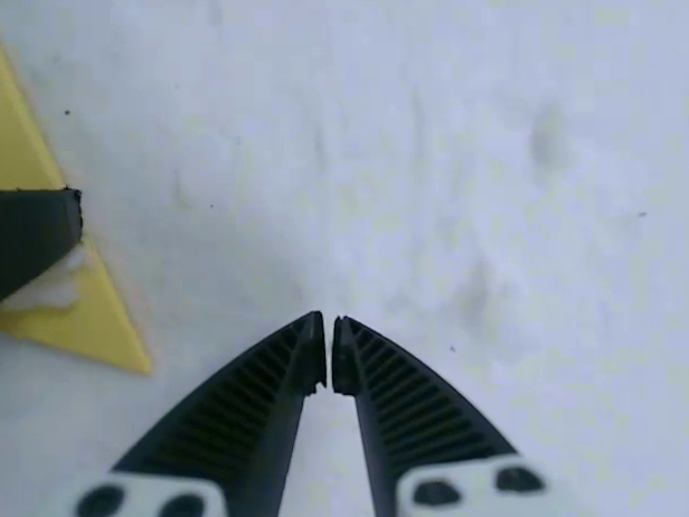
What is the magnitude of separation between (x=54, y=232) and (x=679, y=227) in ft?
0.52

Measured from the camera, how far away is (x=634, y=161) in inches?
5.34

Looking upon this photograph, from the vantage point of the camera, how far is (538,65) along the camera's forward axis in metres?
0.13

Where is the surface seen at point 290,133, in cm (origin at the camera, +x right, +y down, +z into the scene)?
(-1.4, -3.2, 13.0)

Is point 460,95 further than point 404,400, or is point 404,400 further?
point 460,95

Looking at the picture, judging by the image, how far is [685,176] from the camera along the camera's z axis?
5.40 inches

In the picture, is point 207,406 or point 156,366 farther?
point 156,366

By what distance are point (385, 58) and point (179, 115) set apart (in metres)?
0.05

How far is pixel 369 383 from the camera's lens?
0.343ft

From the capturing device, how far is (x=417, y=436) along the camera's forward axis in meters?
0.09

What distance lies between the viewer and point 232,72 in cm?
12.8

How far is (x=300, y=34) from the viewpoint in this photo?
0.418ft

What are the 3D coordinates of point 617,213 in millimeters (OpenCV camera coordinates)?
(75, -12, 137)

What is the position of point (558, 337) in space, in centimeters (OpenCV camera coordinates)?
(6.0, 2.2, 14.0)

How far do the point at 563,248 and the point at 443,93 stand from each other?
0.05 meters

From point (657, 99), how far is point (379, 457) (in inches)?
4.68

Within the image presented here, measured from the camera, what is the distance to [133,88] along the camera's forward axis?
0.13 metres

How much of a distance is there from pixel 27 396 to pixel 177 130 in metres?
0.08

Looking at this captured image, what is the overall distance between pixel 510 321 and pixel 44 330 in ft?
0.41

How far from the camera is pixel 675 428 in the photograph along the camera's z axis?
0.15m

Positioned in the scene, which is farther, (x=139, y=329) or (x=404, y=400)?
(x=139, y=329)
